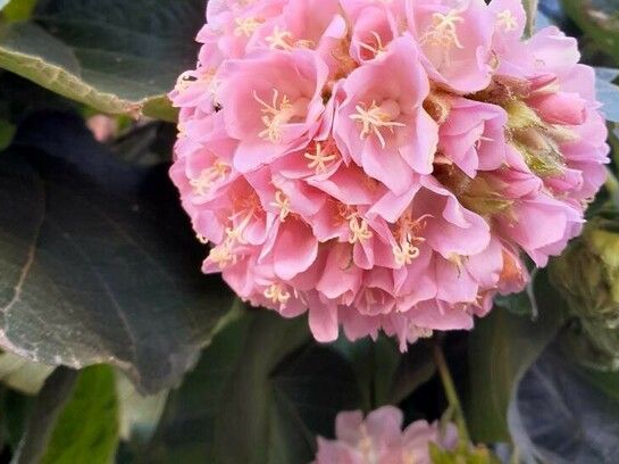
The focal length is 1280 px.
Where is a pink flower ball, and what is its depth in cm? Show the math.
Location: (382, 142)
Edge pixels: (174, 101), (600, 183)
Apparent size = √((600 − 174)² + (183 − 101)²) = 434 px
Physical size ≈ 11.3 cm
Depth = focal length × physical size / apparent size = 1280 × 11.3 / 434 = 33.3 cm
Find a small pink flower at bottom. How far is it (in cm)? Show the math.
Location: (382, 439)
Edge pixels: (317, 442), (456, 436)
Apparent size = √((456 − 317)² + (442 − 436)²) = 139 px
Physical size ≈ 4.6 cm
Depth = focal length × physical size / apparent size = 1280 × 4.6 / 139 = 42.4 cm
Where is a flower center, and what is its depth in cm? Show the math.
Location: (377, 118)
Edge pixels: (352, 119), (399, 114)
Apparent size = √((399 − 352)² + (119 − 114)²) = 47 px
Physical size ≈ 1.2 cm
Depth = focal length × physical size / apparent size = 1280 × 1.2 / 47 = 32.7 cm
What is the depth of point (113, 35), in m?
0.45
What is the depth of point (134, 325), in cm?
39.0
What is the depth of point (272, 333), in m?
0.46
